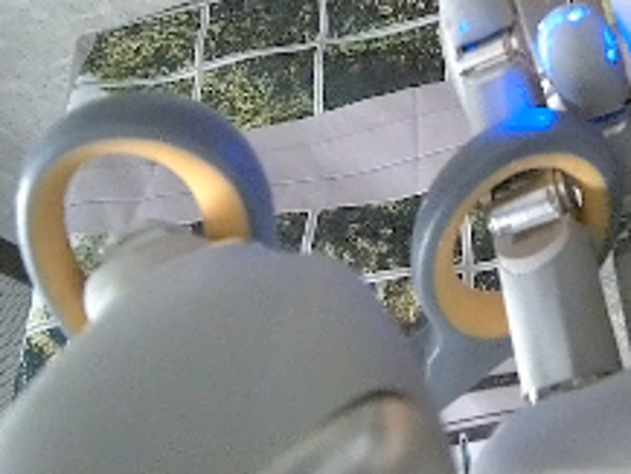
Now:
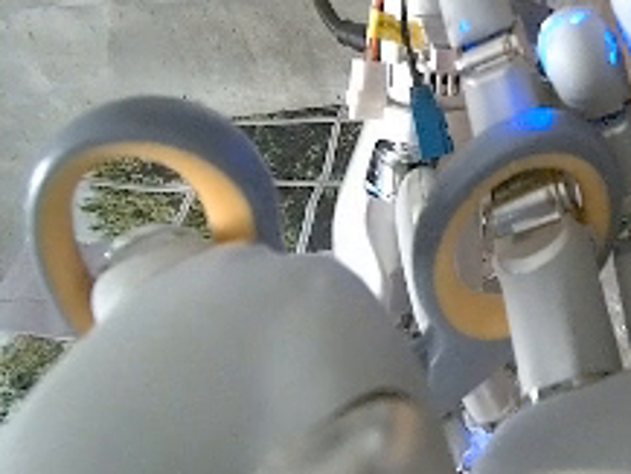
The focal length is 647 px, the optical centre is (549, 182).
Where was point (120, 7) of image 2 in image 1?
out of view
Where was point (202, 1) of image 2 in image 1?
out of view
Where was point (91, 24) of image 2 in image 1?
out of view
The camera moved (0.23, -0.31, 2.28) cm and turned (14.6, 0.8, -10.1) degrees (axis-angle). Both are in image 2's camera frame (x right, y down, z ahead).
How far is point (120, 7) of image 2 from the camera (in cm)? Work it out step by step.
In image 1: out of view, so can't triangulate
Estimated depth ≈ 102.0 cm
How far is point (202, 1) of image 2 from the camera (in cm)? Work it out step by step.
In image 1: out of view, so can't triangulate
Estimated depth ≈ 102.4 cm
